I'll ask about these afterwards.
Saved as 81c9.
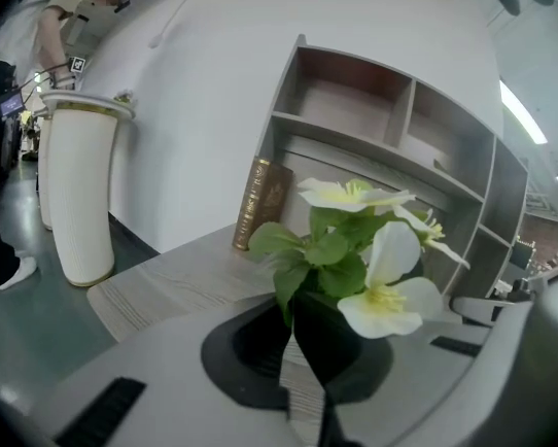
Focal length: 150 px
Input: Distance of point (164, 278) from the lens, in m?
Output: 0.22m
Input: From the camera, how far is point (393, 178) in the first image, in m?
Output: 0.38m
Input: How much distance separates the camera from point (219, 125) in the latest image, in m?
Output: 0.50m
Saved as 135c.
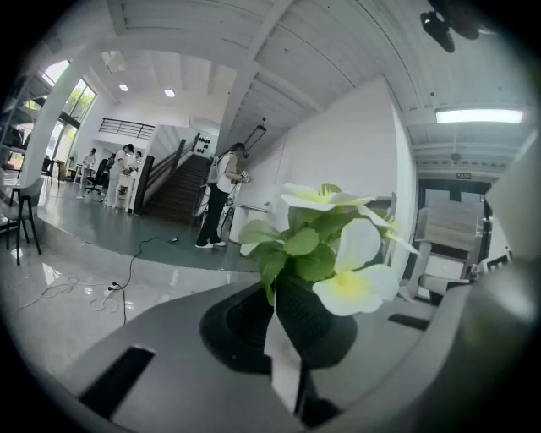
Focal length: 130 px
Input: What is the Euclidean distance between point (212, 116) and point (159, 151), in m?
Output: 2.80m
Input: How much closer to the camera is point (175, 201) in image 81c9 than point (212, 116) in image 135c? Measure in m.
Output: 3.29m
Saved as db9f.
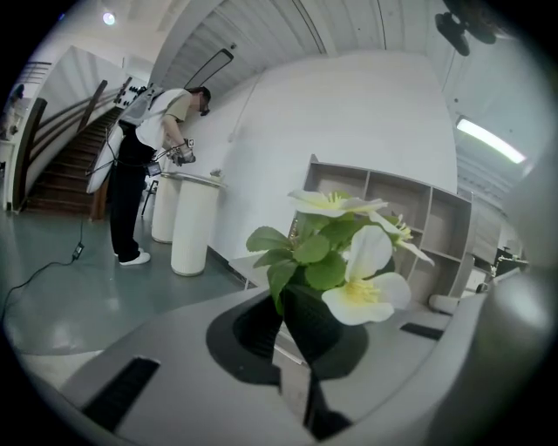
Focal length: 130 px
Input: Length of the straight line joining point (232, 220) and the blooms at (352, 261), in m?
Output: 1.19m
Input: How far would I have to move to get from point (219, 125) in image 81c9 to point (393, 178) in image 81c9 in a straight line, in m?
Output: 0.61m
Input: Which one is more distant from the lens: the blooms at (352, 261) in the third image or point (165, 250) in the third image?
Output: point (165, 250) in the third image
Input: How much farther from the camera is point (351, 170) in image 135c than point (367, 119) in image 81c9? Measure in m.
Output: 0.71m
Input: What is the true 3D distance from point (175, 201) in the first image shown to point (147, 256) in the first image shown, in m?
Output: 0.46m
